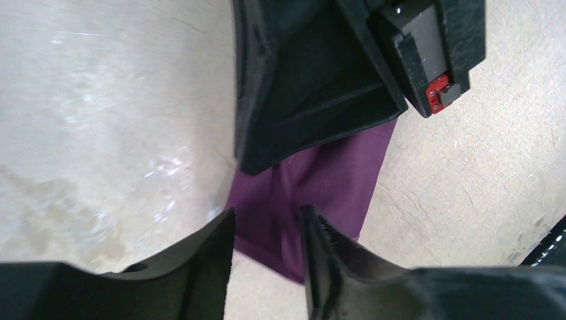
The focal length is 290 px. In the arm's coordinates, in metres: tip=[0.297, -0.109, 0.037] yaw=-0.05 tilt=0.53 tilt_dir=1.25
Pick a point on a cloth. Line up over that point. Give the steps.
Cloth: pixel (314, 183)
Spot straight below the gripper: (269, 200)
Error right in the picture ≈ 0.026 m
Error up in the picture ≈ 0.006 m
Picture right, in the arm's axes = (cos(yaw), sin(yaw)) = (cos(-0.05), sin(-0.05)) = (0.999, -0.050)
Picture up, in the arm's axes = (-sin(yaw), cos(yaw)) = (0.050, 0.999)
Move = error right × picture right + error up × picture up = 0.026 × (0.999, -0.050) + 0.006 × (0.050, 0.999) = (0.026, 0.005) m
Target = tip + move = (0.297, -0.109) + (0.026, 0.005) = (0.323, -0.104) m
Distance to move = √(0.026² + 0.005²) = 0.026 m
Lined up before the move (within 0.02 m)? 0.026 ≥ 0.02, so no
